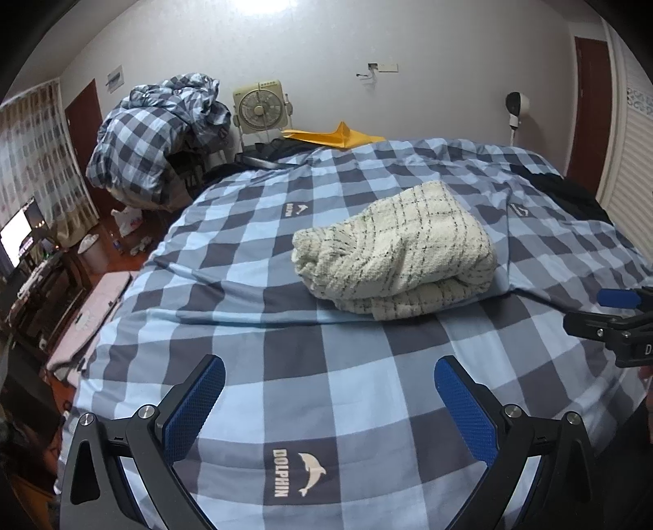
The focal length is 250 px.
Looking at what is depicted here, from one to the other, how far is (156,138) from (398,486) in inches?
62.19

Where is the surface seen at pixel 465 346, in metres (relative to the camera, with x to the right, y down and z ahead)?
(0.172, 0.082, 0.283)

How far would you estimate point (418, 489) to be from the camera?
6.72 inches

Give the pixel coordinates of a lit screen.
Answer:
[18,241]

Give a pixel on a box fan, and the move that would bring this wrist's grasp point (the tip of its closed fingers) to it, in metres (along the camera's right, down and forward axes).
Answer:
(258, 108), offset (-0.540, -1.331, 1.361)

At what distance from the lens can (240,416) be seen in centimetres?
24.9

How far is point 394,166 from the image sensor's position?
0.74 meters

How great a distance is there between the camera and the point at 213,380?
0.303 ft

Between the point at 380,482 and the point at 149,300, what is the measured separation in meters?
0.49

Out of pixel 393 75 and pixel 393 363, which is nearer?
pixel 393 363

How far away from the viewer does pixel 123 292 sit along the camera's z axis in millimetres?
1160

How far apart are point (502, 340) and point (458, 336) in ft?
0.23

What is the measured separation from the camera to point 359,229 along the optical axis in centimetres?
35.6

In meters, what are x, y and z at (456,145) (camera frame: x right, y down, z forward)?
(0.503, -0.553, 0.817)

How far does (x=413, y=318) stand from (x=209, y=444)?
0.30 metres

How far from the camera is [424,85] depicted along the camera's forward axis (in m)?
1.51

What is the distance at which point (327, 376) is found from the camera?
280 mm

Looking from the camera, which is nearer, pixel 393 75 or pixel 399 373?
pixel 399 373

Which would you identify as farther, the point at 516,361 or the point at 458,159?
the point at 458,159
